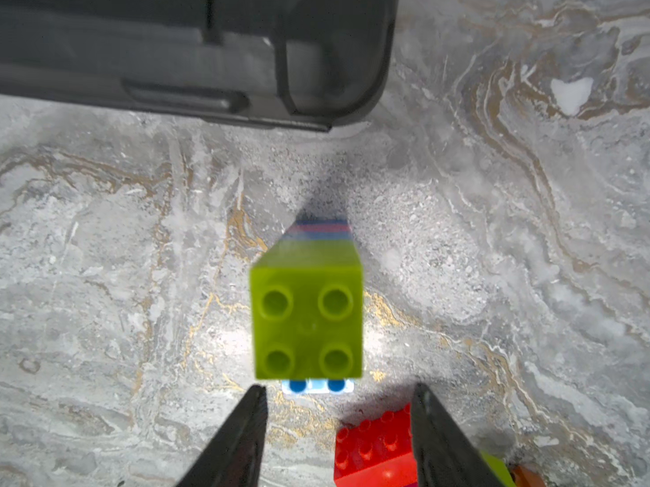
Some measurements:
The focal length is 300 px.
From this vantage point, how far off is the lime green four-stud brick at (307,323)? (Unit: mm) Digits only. 83
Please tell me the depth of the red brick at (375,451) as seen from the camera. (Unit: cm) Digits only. 18
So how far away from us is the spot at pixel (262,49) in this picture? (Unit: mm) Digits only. 88
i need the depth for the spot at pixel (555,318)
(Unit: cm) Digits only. 18
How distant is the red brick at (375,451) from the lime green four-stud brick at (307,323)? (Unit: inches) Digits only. 6
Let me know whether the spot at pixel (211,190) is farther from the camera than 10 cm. yes
